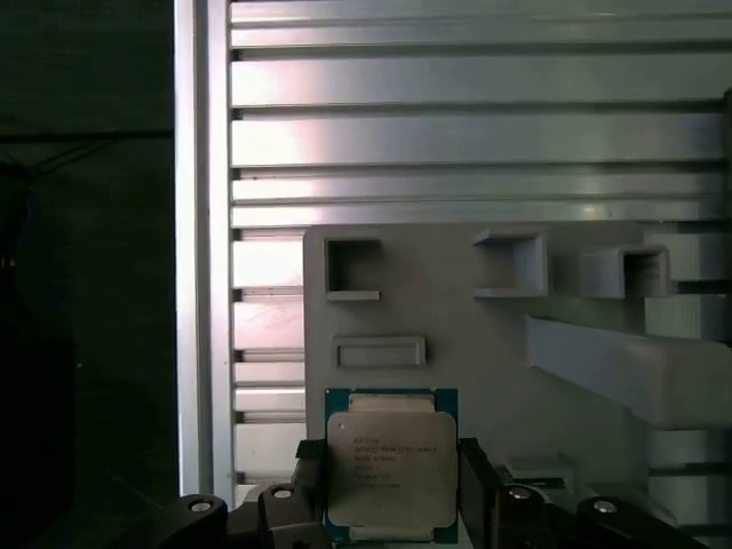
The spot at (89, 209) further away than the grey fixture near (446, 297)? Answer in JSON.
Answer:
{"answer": true}
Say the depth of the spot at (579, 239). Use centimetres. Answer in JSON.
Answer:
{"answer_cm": 29.0}
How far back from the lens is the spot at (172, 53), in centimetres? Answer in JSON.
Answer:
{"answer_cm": 116.5}
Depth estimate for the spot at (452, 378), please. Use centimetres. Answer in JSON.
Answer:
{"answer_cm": 28.8}
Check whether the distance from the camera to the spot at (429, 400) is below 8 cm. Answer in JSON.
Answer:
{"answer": false}
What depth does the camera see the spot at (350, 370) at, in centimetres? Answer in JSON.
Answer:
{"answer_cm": 28.9}
